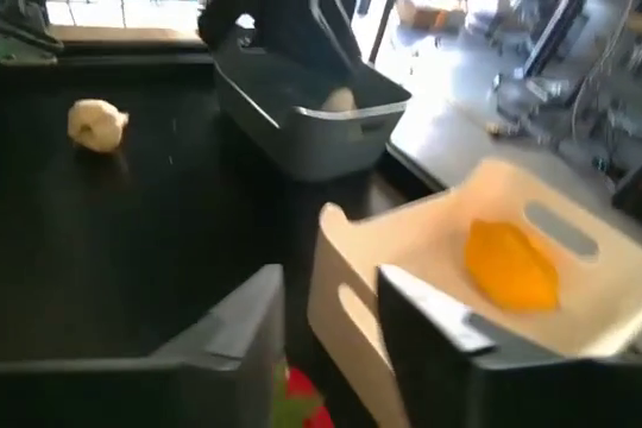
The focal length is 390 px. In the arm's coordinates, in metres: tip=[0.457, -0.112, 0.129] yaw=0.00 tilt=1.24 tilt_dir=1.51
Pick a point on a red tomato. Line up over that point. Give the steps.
Red tomato: at (301, 408)
Spot straight below the gripper: (294, 398)
Gap right in the picture ≈ 0.003 m
Gap up in the picture ≈ -0.004 m
Picture right, in the arm's axes = (cos(yaw), sin(yaw)) = (cos(0.00), sin(0.00)) = (1.000, 0.000)
Picture up, in the arm's axes = (-sin(yaw), cos(yaw)) = (0.000, 1.000)
Move = gap right * picture right + gap up * picture up = 0.003 * (1.000, 0.000) + (-0.004) * (0.000, 1.000) = (0.003, -0.004) m
Goal = tip + move = (0.457, -0.112) + (0.003, -0.004) = (0.460, -0.116) m
Distance to move = sqrt(0.003^2 + (-0.004)^2) = 0.005 m
Lined up before the move (within 0.02 m)? 0.005 < 0.02, so yes
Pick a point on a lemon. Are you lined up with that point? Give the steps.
Lemon: at (513, 268)
Spot straight below the gripper: (294, 398)
Gap right in the picture ≈ 0.154 m
Gap up in the picture ≈ 0.107 m
Picture right, in the arm's axes = (cos(yaw), sin(yaw)) = (cos(0.00), sin(0.00)) = (1.000, 0.000)
Picture up, in the arm's axes = (-sin(yaw), cos(yaw)) = (0.000, 1.000)
Move = gap right * picture right + gap up * picture up = 0.154 * (1.000, 0.000) + 0.107 * (0.000, 1.000) = (0.154, 0.107) m
Goal = tip + move = (0.457, -0.112) + (0.154, 0.107) = (0.611, -0.005) m
Distance to move = sqrt(0.154^2 + 0.107^2) = 0.188 m
Lined up (within 0.02 m)? 0.188 >= 0.02, so no
